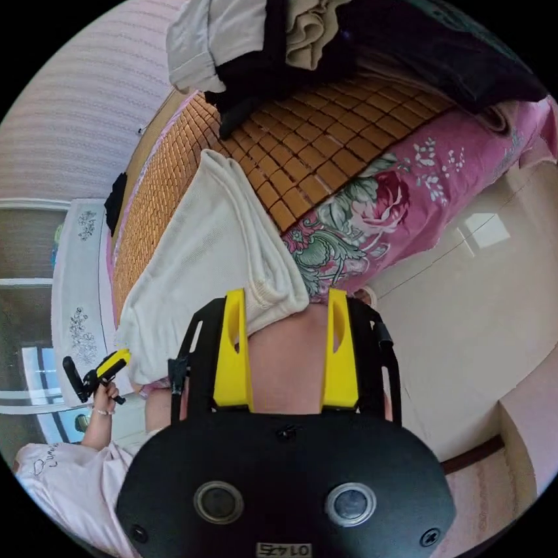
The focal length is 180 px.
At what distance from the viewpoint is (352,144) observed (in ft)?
0.53

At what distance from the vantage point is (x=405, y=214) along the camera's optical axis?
0.16 meters

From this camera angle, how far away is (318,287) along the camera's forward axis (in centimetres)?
21.9

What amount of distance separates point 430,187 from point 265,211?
18.9 centimetres

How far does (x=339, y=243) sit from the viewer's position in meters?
0.19

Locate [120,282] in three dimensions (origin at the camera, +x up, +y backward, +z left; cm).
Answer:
(-0.8, -81.3, 89.7)

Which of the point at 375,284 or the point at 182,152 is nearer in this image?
the point at 182,152

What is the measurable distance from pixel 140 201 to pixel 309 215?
2.715ft

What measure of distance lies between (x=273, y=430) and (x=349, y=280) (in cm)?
20.8

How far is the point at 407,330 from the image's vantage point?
545 mm

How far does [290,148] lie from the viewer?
0.21 meters

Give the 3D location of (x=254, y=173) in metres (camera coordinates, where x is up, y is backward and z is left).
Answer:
(0.150, -0.238, 0.036)

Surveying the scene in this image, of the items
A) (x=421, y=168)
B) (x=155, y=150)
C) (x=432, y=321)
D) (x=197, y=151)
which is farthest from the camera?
(x=155, y=150)

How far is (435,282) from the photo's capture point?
0.49m

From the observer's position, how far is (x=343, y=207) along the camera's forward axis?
174mm

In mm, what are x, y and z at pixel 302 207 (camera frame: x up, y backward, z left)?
(80, -195, -26)

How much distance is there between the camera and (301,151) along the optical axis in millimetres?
198

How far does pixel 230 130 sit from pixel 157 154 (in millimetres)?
582

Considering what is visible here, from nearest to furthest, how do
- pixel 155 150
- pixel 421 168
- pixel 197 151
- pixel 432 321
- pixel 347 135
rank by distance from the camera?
pixel 421 168 → pixel 347 135 → pixel 197 151 → pixel 432 321 → pixel 155 150

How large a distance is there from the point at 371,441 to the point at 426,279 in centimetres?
68.2

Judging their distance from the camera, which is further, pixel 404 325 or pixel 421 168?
pixel 404 325

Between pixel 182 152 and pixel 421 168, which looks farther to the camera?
pixel 182 152

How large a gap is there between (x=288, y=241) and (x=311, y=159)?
0.10 metres
